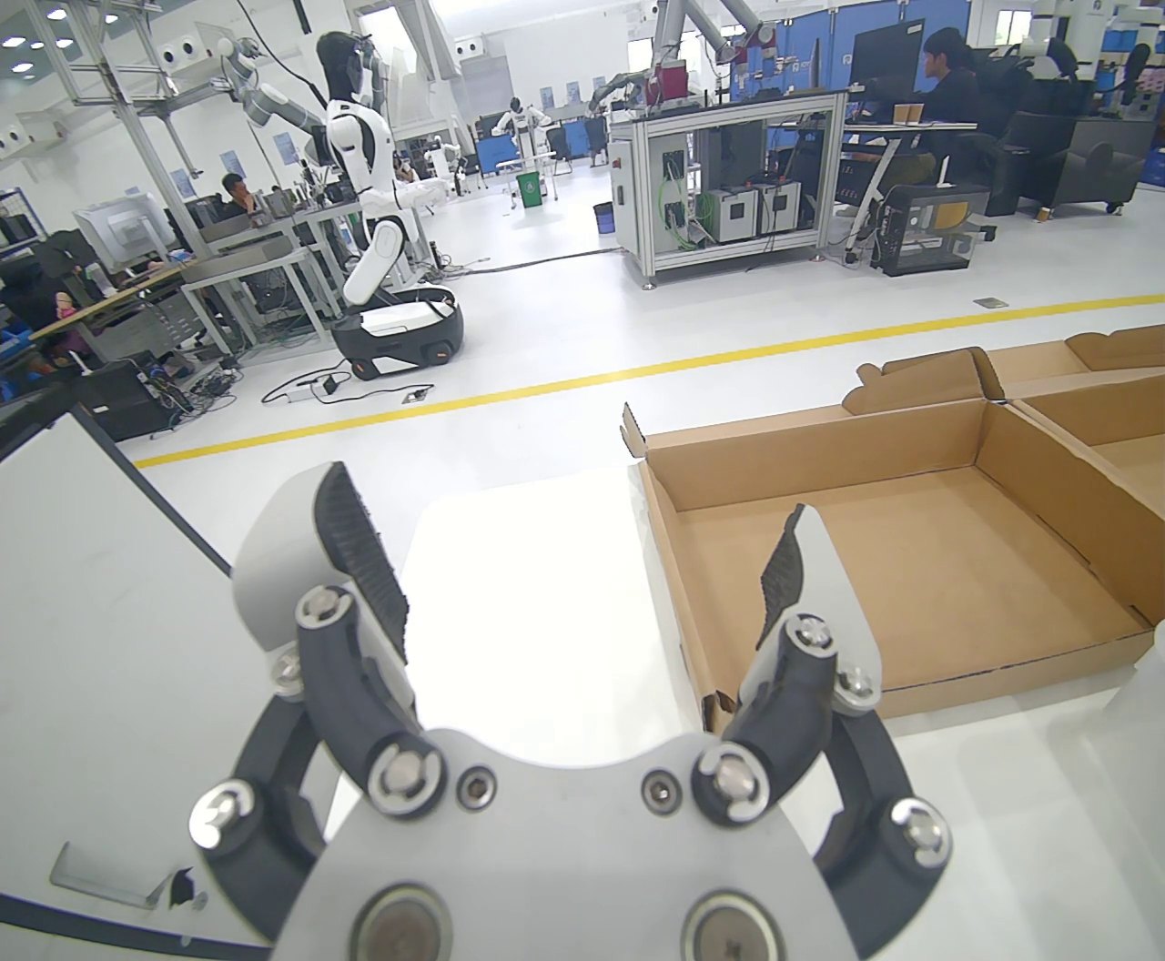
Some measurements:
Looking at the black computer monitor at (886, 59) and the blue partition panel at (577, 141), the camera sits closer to the black computer monitor.
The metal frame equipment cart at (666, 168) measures 82.0 cm across.
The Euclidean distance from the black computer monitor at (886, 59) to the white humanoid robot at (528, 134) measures 475.9 cm.
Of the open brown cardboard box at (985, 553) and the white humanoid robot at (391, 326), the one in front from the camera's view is the open brown cardboard box.
